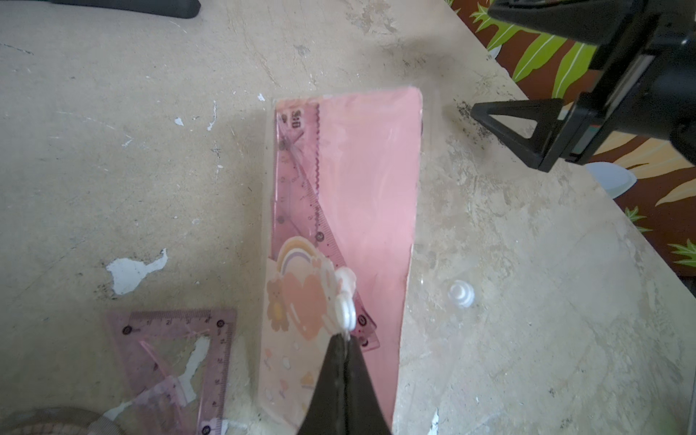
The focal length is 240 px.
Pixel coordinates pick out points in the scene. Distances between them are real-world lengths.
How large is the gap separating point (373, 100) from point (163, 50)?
0.22 m

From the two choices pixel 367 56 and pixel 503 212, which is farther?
pixel 367 56

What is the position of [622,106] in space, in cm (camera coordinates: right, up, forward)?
(18.4, 6.7, 16.1)

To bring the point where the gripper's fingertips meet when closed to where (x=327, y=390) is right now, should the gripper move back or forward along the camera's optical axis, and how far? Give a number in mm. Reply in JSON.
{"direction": "back", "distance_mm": 27}

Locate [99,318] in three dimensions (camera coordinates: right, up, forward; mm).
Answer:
(-137, -54, 135)

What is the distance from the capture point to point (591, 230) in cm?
32.0

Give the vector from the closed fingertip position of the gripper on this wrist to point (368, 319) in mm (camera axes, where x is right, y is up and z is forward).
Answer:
(9, 9, 6)

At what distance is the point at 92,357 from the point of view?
0.13 meters

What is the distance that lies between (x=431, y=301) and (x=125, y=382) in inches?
8.05

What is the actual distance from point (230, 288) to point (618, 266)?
17.73 inches

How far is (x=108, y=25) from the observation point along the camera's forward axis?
20.5 cm

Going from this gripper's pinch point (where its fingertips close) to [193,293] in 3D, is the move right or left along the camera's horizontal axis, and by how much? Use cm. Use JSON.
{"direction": "left", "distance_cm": 9.6}

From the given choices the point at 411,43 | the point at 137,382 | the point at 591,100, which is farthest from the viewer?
the point at 411,43

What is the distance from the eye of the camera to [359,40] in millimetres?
310

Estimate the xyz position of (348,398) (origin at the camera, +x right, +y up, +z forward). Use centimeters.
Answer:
(0.1, -4.8, 6.7)

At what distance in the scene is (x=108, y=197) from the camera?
0.16m

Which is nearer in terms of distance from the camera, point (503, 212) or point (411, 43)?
point (503, 212)

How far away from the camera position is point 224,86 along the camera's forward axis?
0.716 ft

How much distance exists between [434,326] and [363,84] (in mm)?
244

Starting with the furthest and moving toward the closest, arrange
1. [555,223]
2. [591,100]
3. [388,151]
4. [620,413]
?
[555,223]
[620,413]
[591,100]
[388,151]

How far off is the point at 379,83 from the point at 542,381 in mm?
321

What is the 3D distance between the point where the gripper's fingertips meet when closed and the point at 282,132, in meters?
0.10

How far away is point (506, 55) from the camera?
46.7cm

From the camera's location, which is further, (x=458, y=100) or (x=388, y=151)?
(x=458, y=100)

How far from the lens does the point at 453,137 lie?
0.978ft

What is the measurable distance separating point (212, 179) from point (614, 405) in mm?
401

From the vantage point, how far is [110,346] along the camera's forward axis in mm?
132
